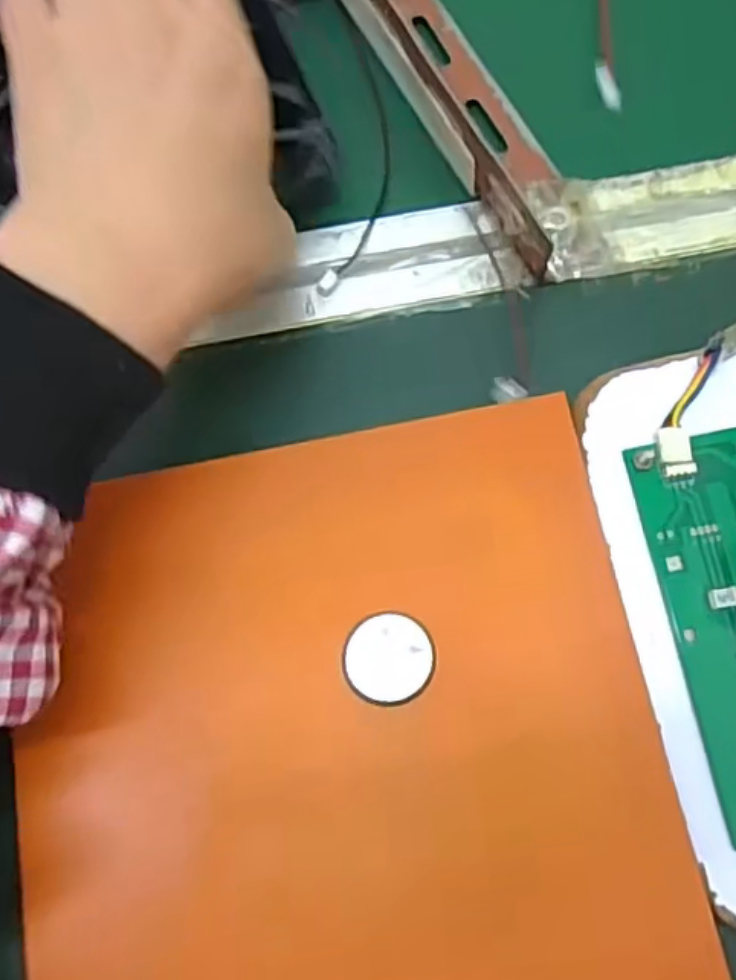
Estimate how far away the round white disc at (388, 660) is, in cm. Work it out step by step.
Edges: (388, 612), (388, 707)
Actual size ≈ 3.1 cm
Size in pixels = 707 - 612 = 95 px
Focal length ≈ 870 px
Distance from the camera = focal length * actual size / size in pixels = 870 * 3.1 / 95 = 28.4 cm
